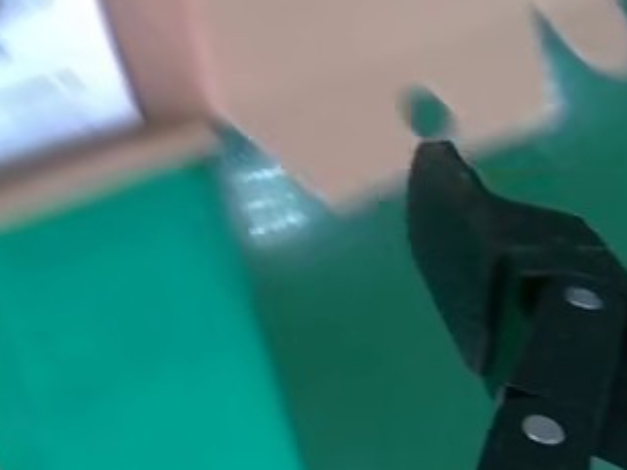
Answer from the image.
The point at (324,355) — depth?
Estimated at 41.0 centimeters.
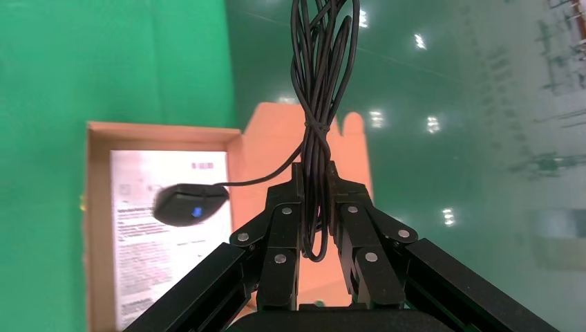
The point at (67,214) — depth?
Estimated at 32.1 centimeters.
